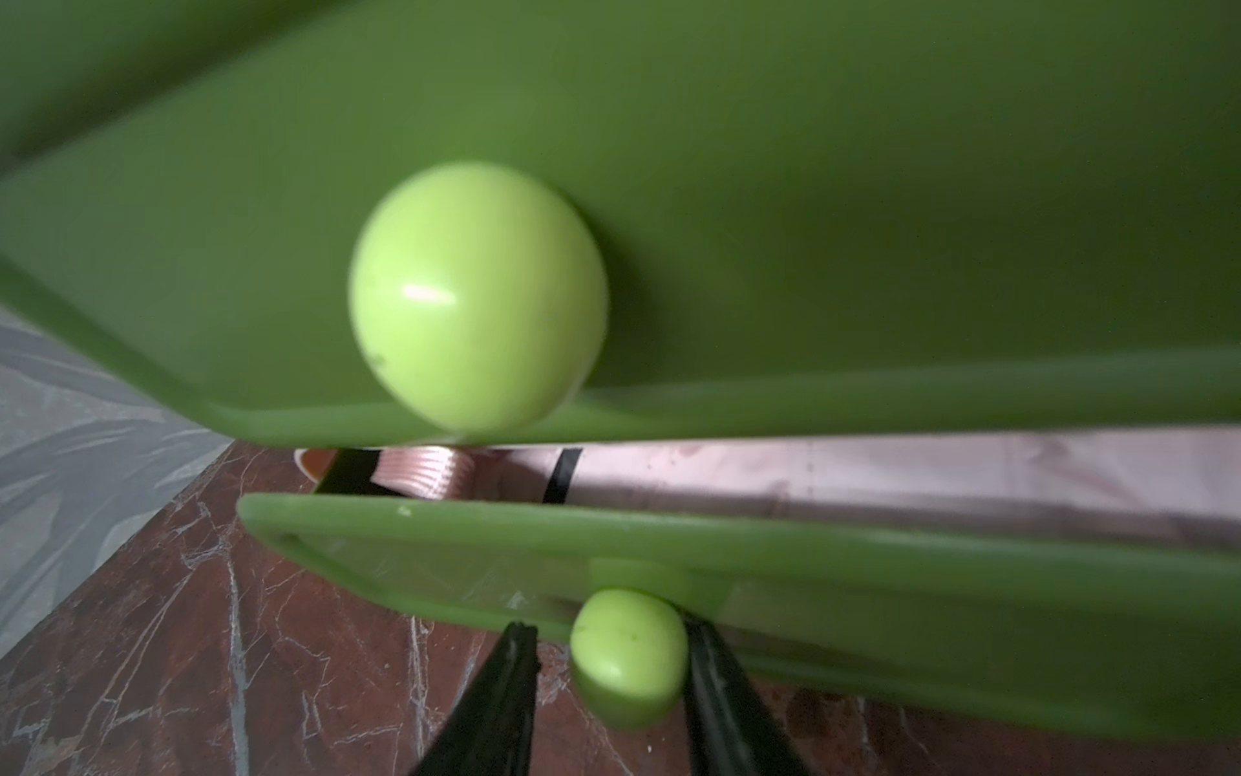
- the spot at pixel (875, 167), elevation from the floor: 18.7 centimetres
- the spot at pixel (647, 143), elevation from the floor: 19.3 centimetres
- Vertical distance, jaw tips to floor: 10.8 centimetres
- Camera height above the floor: 20.8 centimetres
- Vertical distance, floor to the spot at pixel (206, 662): 0.0 centimetres
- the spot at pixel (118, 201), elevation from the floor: 20.3 centimetres
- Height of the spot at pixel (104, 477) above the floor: 2.3 centimetres
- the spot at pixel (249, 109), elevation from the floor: 20.5 centimetres
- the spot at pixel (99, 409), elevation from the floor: 6.5 centimetres
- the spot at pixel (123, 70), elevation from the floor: 21.1 centimetres
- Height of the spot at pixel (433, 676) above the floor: 0.0 centimetres
